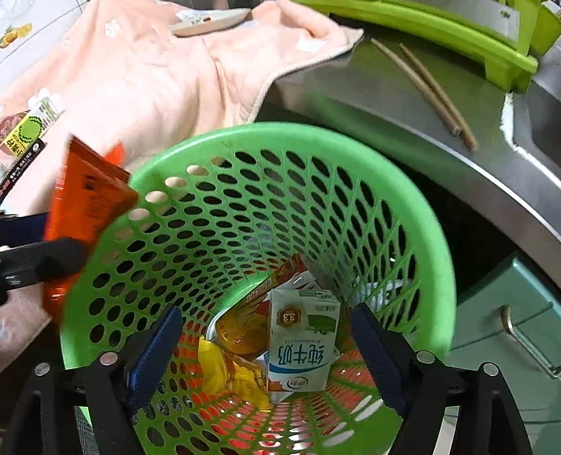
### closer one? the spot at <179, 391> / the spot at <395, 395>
the spot at <395, 395>

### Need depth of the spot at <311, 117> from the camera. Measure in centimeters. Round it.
about 21 cm

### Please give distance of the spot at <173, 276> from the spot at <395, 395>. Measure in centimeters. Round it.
about 25 cm

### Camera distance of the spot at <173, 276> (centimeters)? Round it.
about 26 cm

